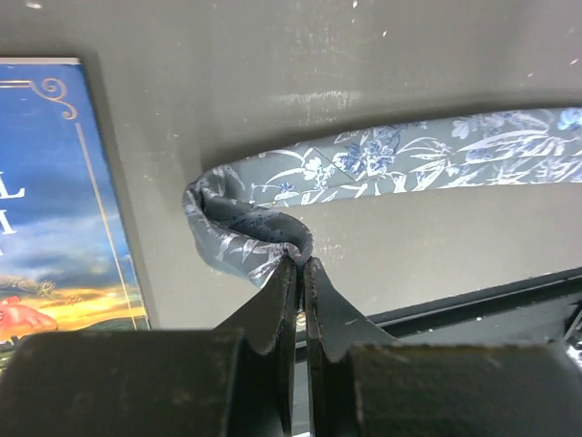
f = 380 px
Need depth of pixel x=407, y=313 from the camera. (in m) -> 0.327
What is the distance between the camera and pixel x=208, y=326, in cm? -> 26.5
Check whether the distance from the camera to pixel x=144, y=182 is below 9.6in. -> yep
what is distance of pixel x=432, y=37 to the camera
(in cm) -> 18.8
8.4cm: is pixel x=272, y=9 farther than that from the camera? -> yep
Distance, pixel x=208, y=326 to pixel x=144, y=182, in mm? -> 120
